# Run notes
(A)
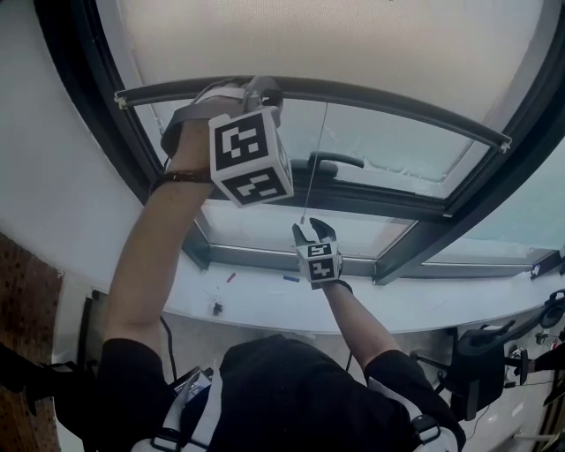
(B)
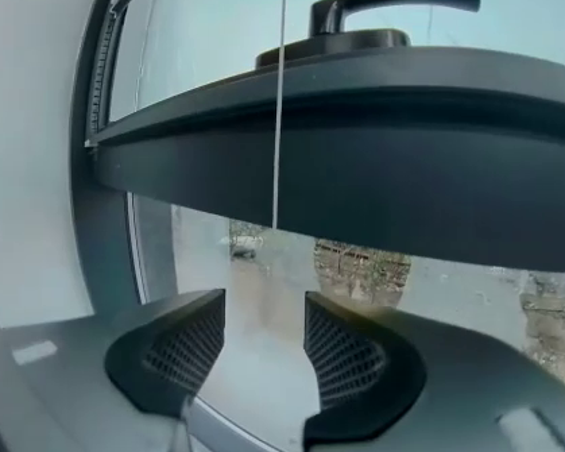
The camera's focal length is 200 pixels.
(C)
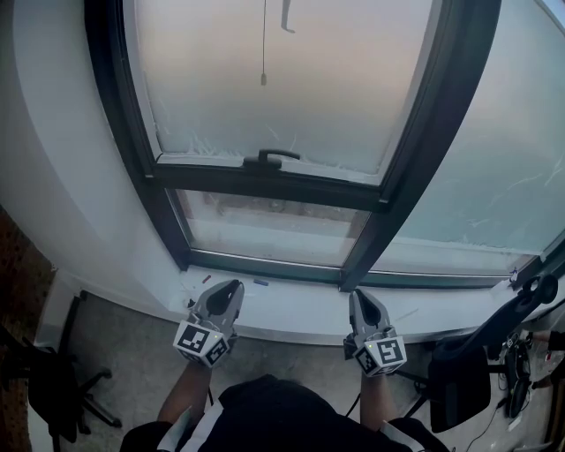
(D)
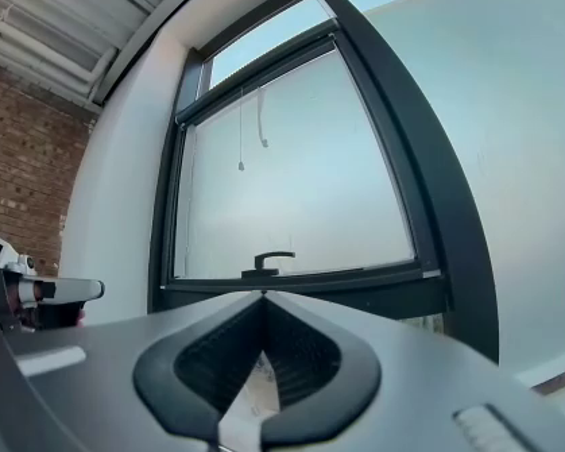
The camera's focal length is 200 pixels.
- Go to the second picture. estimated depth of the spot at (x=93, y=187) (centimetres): 29.6
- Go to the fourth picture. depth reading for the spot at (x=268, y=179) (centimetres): 62.4
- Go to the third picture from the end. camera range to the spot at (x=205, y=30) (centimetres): 19.6
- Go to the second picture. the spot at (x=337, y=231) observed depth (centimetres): 9.9
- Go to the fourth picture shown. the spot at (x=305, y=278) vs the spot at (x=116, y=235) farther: spot at (x=116, y=235)
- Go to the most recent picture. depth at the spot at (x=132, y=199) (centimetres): 67.0
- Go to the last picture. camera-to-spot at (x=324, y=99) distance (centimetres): 56.8
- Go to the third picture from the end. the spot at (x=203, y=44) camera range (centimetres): 20.5
